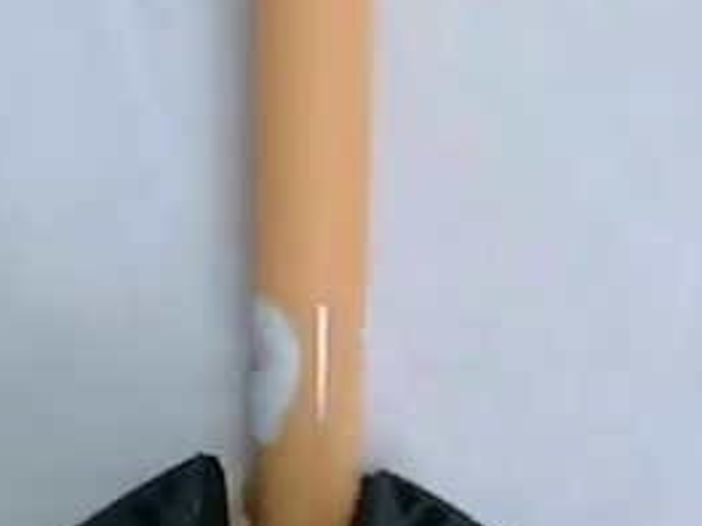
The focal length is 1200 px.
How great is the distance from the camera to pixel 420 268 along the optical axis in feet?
0.498

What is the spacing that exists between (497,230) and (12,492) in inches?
2.71

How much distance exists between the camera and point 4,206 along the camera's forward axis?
0.145m

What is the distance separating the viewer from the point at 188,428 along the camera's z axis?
149mm

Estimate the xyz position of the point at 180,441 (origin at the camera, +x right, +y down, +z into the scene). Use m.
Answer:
(-0.021, 0.022, 0.149)

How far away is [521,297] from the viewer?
0.152 metres

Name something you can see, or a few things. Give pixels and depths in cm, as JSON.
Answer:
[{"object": "orange pencil", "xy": [313, 89], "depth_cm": 14.2}]

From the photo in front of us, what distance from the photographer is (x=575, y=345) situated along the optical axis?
0.152 meters

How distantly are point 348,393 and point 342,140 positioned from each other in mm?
30

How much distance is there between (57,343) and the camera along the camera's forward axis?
0.147 m

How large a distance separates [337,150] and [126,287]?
0.101 ft

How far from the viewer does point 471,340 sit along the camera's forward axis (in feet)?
0.502

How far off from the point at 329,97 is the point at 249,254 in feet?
0.071

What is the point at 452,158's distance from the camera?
14.9 centimetres

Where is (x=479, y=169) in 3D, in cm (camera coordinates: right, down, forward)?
(1.6, -1.1, 14.9)
